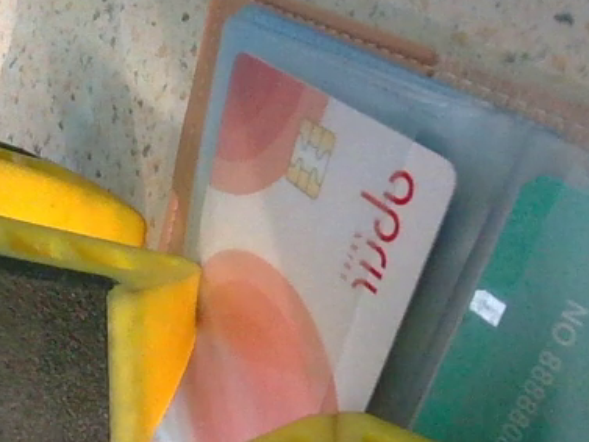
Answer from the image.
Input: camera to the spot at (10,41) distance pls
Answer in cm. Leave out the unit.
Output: 23.3
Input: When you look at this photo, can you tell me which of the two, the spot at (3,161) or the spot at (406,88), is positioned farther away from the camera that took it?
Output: spot at (3,161)
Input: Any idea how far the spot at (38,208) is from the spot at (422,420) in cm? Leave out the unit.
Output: 10.5
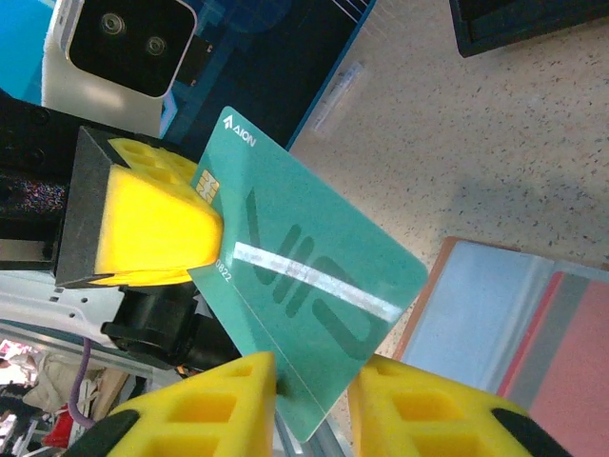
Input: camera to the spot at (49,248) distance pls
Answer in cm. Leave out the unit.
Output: 15.4
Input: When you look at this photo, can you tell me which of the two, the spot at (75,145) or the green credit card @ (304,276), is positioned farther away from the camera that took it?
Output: spot at (75,145)
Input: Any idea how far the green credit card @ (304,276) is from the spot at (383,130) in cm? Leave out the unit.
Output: 37.6
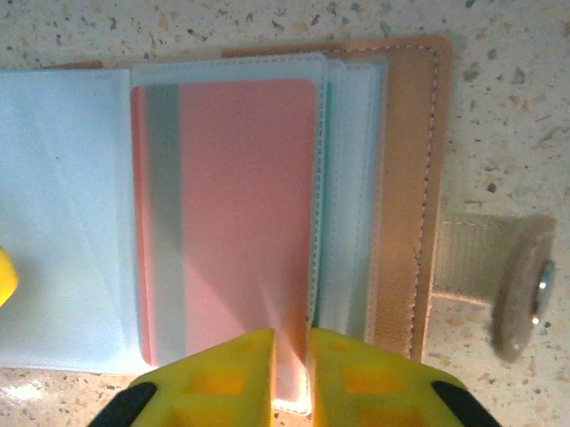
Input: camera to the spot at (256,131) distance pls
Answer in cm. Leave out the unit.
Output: 9.3
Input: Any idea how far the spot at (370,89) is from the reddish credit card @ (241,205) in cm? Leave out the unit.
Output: 4.5
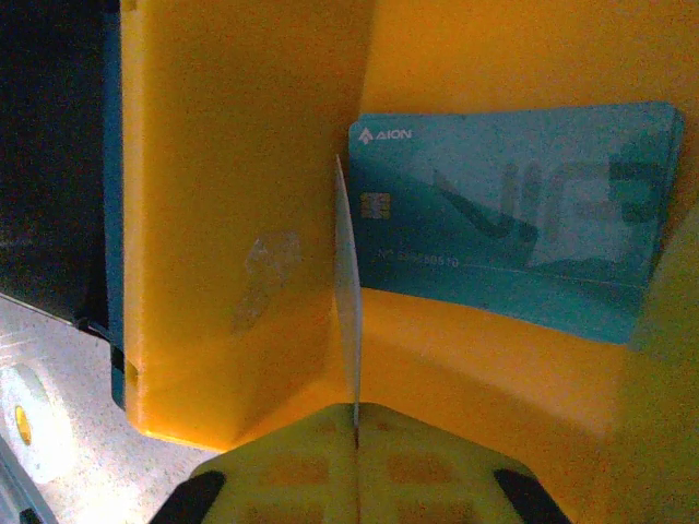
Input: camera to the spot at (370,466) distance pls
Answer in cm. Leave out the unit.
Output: 6.4
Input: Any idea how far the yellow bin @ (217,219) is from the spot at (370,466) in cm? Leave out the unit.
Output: 7.1
